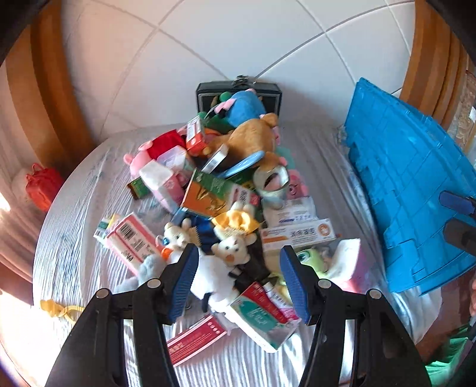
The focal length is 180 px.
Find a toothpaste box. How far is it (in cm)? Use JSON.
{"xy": [210, 196], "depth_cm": 35.7}
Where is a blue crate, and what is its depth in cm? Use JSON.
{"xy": [380, 141], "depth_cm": 36.9}
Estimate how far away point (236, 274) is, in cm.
29.9
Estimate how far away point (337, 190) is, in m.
0.488
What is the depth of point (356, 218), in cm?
42.7
